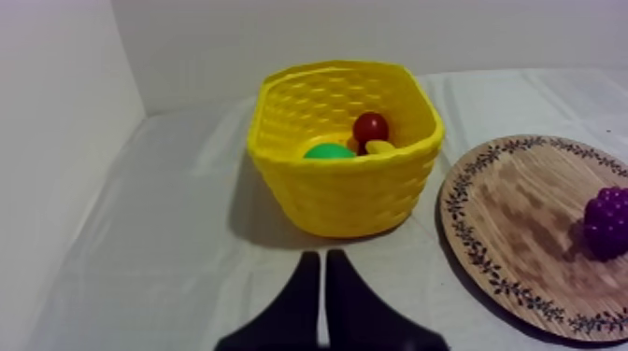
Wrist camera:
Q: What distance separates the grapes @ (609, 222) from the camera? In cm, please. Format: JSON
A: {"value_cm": 26.0}
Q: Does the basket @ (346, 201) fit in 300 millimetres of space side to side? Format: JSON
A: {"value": true}
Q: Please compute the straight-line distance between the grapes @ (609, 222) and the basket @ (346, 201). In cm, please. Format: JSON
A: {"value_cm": 26.4}
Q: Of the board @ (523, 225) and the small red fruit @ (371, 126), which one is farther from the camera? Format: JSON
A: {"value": "small red fruit"}
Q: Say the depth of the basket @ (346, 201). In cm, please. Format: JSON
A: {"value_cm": 31.7}
